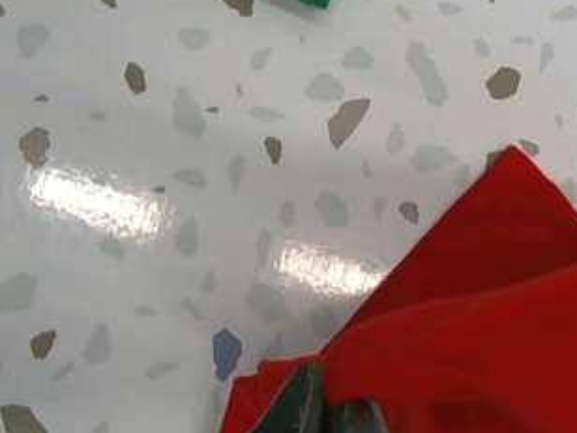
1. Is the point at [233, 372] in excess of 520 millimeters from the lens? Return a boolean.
False
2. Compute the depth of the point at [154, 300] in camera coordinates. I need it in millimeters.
314 millimeters.
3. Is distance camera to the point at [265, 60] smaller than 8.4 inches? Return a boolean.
False
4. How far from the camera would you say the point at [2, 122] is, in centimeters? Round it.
32 centimeters.
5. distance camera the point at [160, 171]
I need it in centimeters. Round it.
32 centimeters.
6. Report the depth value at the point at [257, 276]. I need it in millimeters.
321 millimeters.
